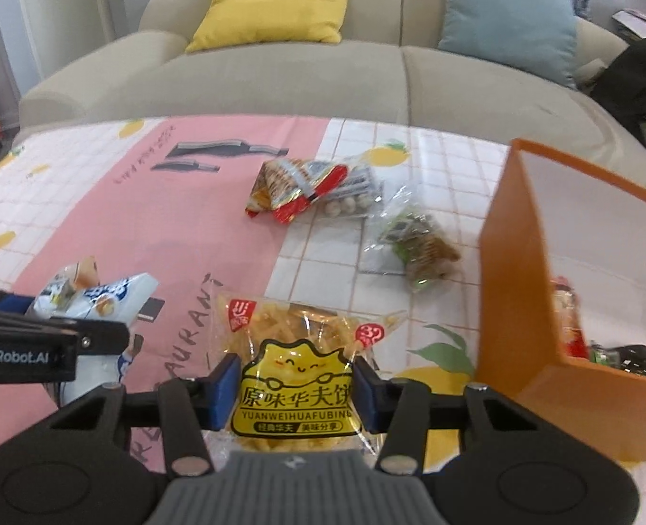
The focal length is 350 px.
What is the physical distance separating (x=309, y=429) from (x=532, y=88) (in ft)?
3.059

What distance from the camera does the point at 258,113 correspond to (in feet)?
1.846

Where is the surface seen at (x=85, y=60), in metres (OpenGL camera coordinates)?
(-0.723, 0.649, -0.787)

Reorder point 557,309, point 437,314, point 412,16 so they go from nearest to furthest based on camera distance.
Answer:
point 557,309 < point 437,314 < point 412,16

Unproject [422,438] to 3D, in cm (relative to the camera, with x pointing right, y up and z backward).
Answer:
(2.1, -3.6, -6.4)

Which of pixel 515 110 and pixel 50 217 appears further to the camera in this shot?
pixel 515 110

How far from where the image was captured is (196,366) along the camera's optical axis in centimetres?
24.5

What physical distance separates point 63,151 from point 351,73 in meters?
0.599

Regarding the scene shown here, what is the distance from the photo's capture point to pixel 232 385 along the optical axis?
10.9 centimetres

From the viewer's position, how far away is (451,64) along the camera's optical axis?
0.779m

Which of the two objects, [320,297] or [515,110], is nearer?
[320,297]

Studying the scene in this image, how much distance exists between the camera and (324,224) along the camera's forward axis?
0.354 meters

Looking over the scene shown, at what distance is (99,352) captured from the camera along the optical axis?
0.140 metres

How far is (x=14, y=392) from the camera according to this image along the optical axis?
0.688 ft

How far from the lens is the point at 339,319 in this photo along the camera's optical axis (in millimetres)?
152

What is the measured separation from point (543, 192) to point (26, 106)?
1.170m

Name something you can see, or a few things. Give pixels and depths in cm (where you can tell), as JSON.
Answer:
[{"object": "red-and-clear snack bag", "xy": [296, 187]}, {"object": "small green-brown packet", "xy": [424, 248], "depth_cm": 28.1}, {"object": "blue cushion", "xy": [510, 21], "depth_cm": 77.5}, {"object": "yellow cushion", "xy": [272, 4], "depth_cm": 82.5}, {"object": "yellow waffle-snack bag", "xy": [296, 363], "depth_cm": 12.9}, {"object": "orange box", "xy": [519, 291], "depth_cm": 19.6}]

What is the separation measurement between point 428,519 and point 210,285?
0.282m
